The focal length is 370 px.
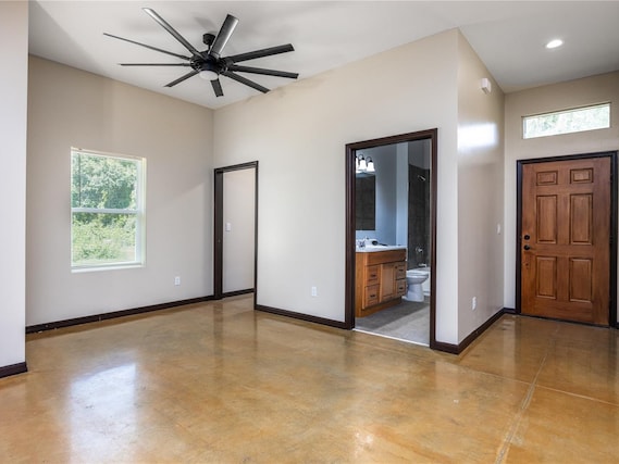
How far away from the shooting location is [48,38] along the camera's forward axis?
3.47m

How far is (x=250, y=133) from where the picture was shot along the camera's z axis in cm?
505

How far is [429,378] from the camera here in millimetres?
2734

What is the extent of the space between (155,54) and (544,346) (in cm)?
479

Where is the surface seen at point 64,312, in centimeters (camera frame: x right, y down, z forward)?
(-269, 88, 410)

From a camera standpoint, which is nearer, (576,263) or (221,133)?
(576,263)

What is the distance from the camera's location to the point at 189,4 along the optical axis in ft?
9.65

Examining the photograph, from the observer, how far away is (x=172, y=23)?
321 centimetres

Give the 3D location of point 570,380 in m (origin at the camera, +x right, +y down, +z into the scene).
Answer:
(1.92, 1.09, 2.71)

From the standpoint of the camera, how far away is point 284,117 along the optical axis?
4619 mm

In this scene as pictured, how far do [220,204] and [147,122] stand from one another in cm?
148

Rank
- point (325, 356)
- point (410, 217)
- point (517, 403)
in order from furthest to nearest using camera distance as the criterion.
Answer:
point (410, 217)
point (325, 356)
point (517, 403)

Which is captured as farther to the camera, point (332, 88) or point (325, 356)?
point (332, 88)

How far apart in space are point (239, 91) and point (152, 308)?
3040 millimetres

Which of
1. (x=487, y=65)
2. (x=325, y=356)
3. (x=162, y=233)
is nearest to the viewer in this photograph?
(x=325, y=356)

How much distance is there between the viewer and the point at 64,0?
290 centimetres

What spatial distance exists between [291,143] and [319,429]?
3.33 m

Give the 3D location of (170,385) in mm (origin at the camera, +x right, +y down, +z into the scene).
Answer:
(-977, 1076, 2617)

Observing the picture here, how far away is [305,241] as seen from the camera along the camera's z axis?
444 centimetres

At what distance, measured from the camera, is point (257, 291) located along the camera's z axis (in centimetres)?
497

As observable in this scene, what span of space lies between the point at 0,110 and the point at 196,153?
2.75 metres

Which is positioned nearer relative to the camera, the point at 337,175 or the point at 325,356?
the point at 325,356

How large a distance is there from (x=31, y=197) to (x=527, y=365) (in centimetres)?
492
